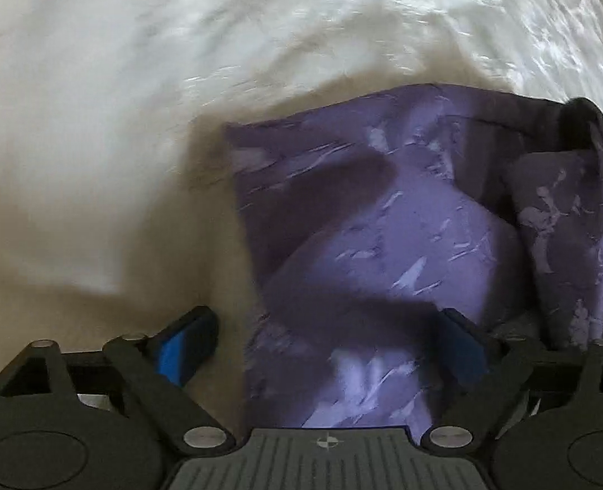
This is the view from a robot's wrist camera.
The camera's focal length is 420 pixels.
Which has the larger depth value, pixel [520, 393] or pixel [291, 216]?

Pixel [291, 216]

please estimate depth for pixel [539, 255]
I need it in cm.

14.7 centimetres

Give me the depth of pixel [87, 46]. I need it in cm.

13.6 centimetres

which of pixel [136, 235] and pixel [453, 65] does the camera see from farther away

Pixel [453, 65]

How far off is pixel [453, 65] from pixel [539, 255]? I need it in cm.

13.1 centimetres

